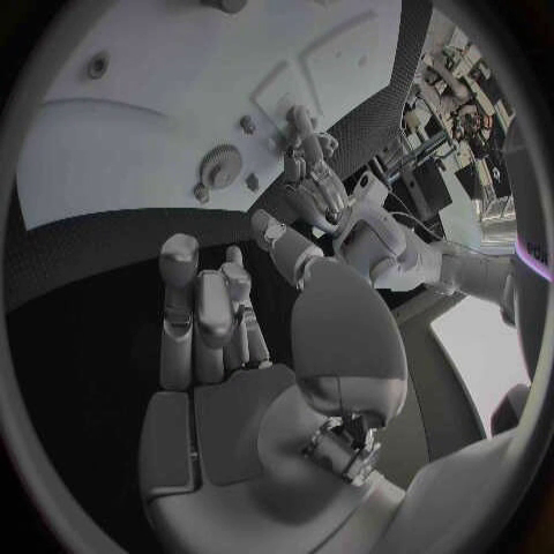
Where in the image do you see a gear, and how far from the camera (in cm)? (x=215, y=170), 17.2 cm
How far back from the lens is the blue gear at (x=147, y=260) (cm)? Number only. Not found.
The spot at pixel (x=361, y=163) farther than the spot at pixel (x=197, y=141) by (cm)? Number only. 35.1
